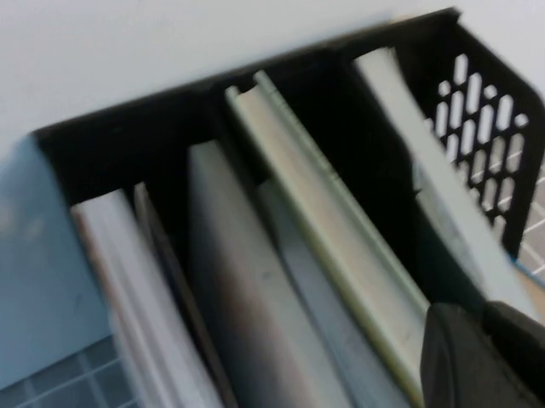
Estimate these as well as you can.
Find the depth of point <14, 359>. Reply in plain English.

Point <14, 359> appears at a camera distance of 18.0 inches.

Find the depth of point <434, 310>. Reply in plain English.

Point <434, 310> appears at a camera distance of 4.2 inches.

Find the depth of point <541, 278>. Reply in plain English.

Point <541, 278> appears at a camera distance of 21.9 inches.

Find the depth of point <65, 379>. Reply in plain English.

Point <65, 379> appears at a camera distance of 18.5 inches.

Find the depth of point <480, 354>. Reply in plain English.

Point <480, 354> appears at a camera distance of 3.4 inches.

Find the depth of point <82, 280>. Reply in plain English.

Point <82, 280> appears at a camera distance of 16.5 inches.

